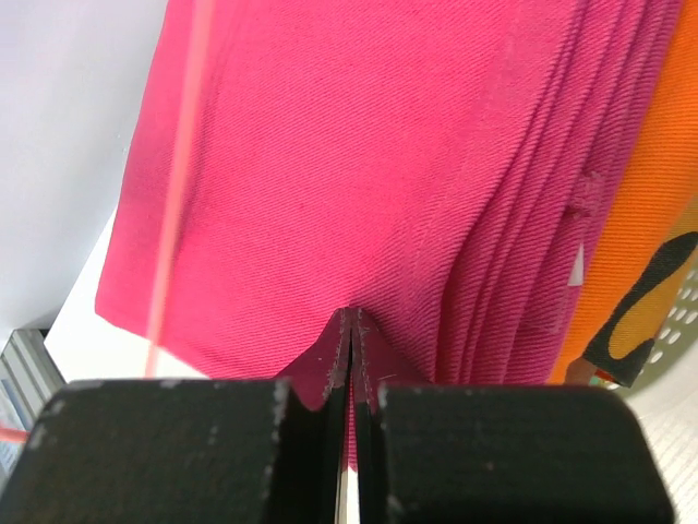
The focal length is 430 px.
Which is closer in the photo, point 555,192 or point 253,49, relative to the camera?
point 555,192

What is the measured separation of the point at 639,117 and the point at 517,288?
0.202ft

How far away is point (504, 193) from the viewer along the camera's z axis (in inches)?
5.10

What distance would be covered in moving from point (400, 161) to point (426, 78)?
0.03m

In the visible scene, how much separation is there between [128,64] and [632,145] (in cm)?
47.4

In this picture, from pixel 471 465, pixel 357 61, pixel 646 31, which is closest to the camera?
pixel 471 465

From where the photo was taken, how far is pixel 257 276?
19.1 centimetres

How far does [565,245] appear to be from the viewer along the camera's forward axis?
13.1 centimetres

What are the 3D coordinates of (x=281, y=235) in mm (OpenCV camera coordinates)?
(-31, -13, 184)

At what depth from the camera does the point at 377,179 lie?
163mm

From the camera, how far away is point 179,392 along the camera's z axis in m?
0.04

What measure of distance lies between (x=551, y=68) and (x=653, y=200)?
54 mm

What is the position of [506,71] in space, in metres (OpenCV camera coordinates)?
(0.049, -0.062, 0.136)

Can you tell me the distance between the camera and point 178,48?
21.9 centimetres

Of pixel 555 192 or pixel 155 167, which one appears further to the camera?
pixel 155 167

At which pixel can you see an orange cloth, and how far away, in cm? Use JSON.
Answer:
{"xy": [645, 197], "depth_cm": 13.4}

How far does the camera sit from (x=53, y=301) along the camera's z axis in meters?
0.57

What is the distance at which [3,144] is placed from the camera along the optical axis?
41.1 centimetres
